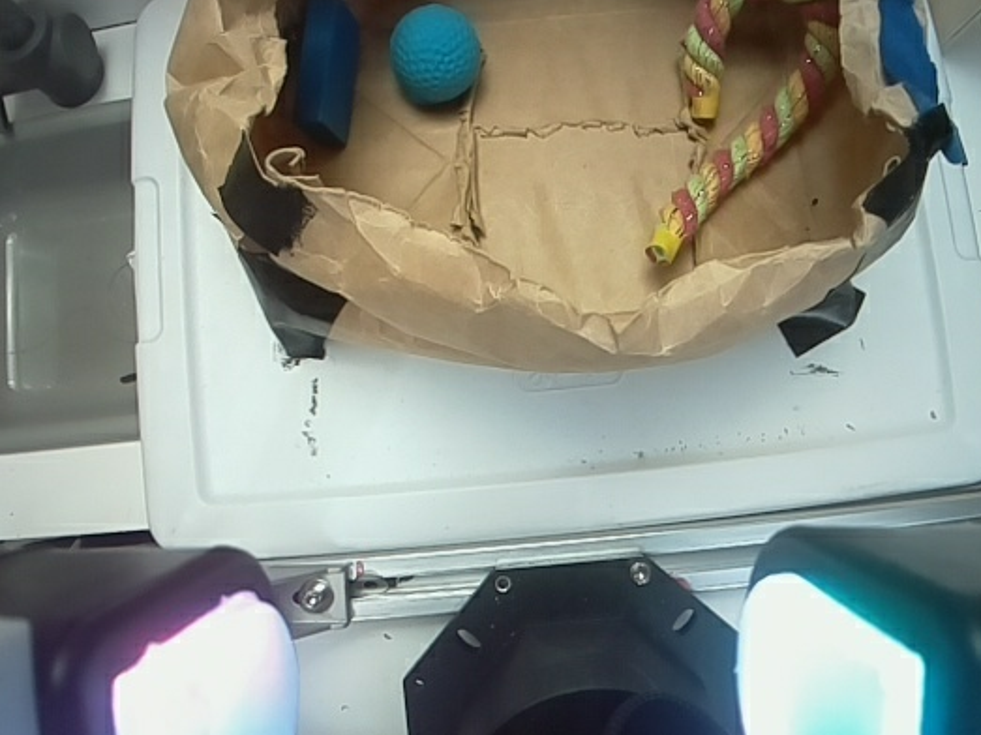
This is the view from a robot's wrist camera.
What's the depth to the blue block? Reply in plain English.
Approximately 27.0 cm.
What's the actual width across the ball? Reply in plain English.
About 4.1 cm, judging by the image.
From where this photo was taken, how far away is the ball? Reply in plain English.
Roughly 26.2 cm.
